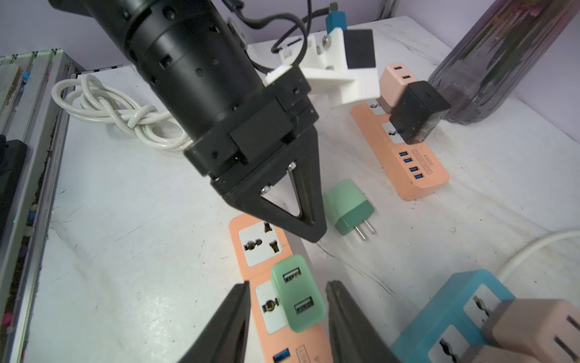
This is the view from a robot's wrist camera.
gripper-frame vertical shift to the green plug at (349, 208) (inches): down: 1.4
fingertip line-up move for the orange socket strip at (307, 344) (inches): right: 0.6, down: 3.5
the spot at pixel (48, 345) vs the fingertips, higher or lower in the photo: lower
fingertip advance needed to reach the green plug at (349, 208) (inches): 4.6
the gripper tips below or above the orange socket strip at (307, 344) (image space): above
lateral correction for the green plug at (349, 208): right
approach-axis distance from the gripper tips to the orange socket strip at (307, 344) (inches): 1.0
